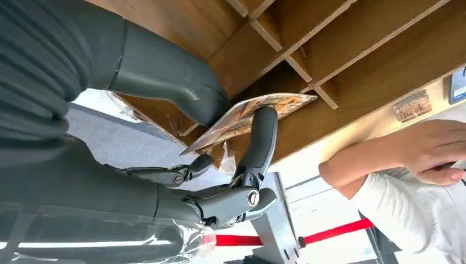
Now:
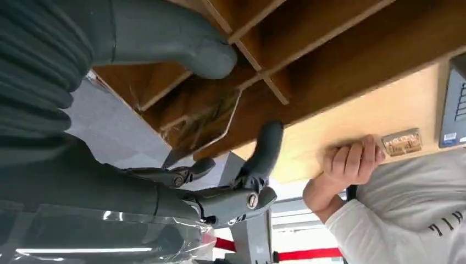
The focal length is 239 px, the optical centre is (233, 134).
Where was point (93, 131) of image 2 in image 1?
[96, 156]
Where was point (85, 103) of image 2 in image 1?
[82, 131]
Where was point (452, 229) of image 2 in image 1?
out of view
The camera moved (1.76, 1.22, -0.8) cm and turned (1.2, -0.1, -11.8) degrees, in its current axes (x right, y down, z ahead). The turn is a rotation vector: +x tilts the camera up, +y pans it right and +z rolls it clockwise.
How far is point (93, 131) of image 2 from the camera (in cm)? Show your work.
Same point in image 1: (96, 156)
Lens distortion: small
With the camera's turn undone = (96, 156) rotated by (-1.2, 0.1, 11.8) degrees = (94, 133)
Disparity in y = 133 - 131 = 2 px, too small to triangulate
Depth by eye ≈ 193.3 cm
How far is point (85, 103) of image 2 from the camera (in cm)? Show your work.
Same point in image 1: (82, 131)
Lens distortion: small
With the camera's turn undone = (82, 131) rotated by (-1.2, 0.1, 11.8) degrees = (86, 105)
Disparity in y = 105 - 103 = 2 px, too small to triangulate
Depth by eye ≈ 162.6 cm
